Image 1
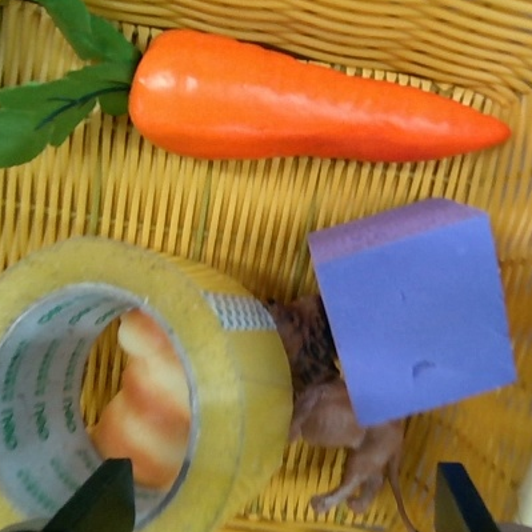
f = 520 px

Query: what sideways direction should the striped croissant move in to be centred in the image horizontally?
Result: Right.
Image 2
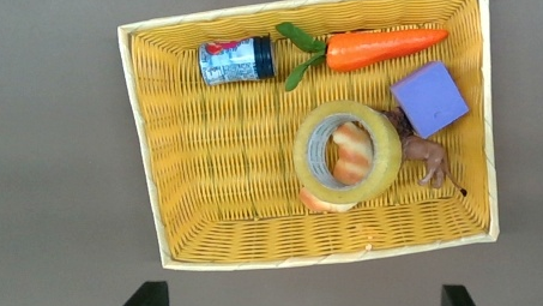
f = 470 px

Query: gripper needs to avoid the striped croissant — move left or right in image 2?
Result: Left.
